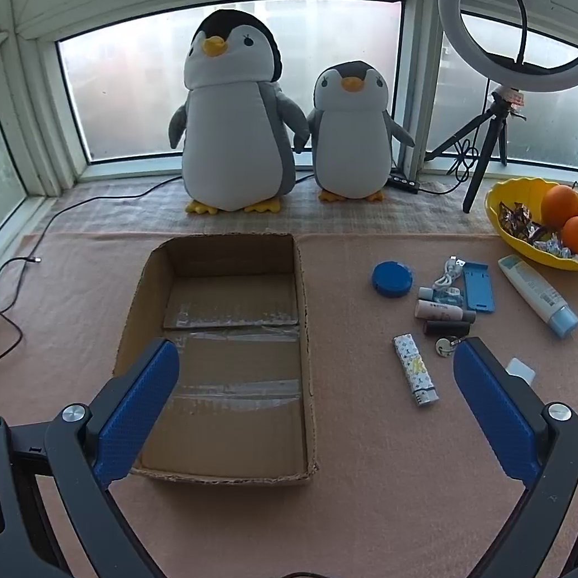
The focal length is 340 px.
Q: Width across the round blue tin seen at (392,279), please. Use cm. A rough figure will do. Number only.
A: 5
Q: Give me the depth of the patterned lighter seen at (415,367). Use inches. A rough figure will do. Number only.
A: 12
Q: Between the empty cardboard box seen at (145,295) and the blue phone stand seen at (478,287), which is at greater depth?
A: blue phone stand
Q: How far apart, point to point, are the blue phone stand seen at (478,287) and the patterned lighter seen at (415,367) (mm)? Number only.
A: 152
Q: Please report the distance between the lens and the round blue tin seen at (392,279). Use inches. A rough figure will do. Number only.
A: 16
